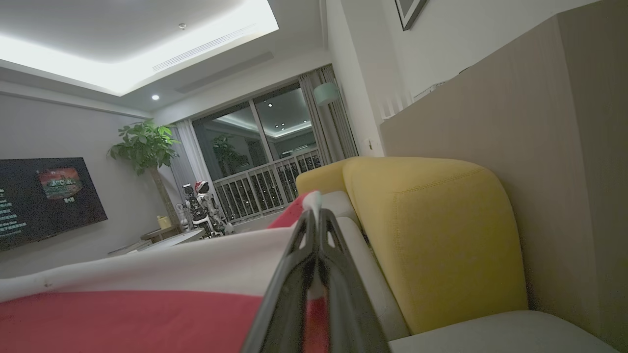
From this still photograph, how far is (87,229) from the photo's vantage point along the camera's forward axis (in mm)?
2357

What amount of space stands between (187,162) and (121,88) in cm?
129.8

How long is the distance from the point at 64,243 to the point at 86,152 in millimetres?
995

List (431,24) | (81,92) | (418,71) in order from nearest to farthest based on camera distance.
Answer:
(431,24), (418,71), (81,92)

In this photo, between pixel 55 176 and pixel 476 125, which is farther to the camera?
pixel 55 176

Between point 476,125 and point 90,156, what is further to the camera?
point 90,156

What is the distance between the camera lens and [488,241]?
0.522m

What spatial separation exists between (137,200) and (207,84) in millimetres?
1789

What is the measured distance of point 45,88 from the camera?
7.476ft

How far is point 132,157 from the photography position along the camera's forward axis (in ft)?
10.065

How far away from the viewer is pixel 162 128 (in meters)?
3.055

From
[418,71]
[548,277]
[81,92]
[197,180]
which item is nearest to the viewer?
[548,277]

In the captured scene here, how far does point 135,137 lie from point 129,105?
73.5 centimetres

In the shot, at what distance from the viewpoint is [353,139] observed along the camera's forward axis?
3482mm

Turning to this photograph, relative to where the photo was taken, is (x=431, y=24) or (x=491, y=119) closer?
(x=491, y=119)

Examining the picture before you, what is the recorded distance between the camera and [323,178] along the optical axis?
2.750 m

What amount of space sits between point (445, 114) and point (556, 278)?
0.492m

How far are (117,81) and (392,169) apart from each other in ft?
10.827

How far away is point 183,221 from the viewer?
2.843 meters

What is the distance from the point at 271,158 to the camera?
152.66 inches

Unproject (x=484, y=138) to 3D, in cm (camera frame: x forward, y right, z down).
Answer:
(58.7, 41.0, -9.1)

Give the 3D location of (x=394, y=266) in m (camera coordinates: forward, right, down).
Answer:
(0.619, 0.202, 0.230)

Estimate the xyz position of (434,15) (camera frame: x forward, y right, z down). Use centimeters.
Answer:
(115.3, 57.7, -76.6)
